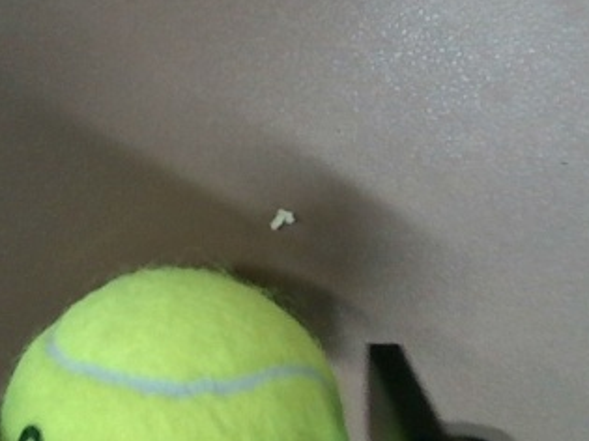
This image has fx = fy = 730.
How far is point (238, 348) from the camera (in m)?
0.116
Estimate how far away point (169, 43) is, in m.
0.150
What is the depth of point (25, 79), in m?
0.152
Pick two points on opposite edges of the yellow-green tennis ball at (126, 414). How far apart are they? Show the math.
True span ≈ 5.7 cm
Opposite edges: (0, 414), (341, 414)
Span in pixels = 341 - 0 = 341 px
